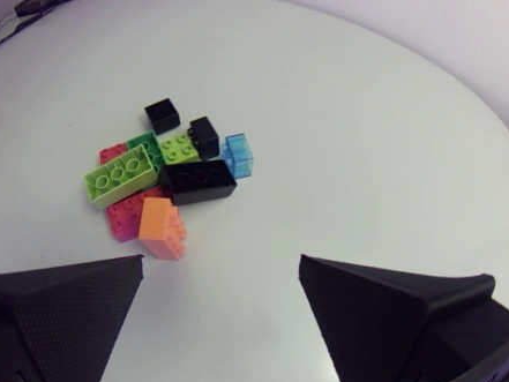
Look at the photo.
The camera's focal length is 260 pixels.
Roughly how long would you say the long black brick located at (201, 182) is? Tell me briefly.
About 2.5 inches.
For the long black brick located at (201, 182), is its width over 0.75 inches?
Yes.
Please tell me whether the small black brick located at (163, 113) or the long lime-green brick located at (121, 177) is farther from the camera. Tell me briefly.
The small black brick, by depth.
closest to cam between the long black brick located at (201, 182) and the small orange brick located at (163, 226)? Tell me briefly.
The small orange brick is closest.
